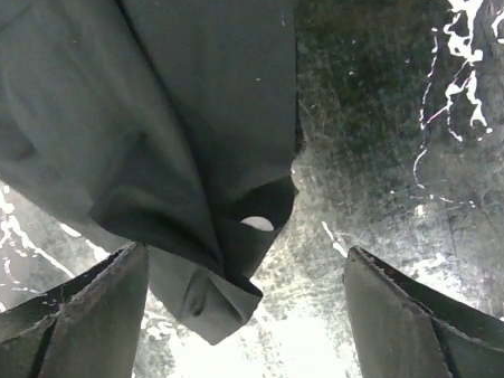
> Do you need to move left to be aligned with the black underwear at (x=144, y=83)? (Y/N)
Y
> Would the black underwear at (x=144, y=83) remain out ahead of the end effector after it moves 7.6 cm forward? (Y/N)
N
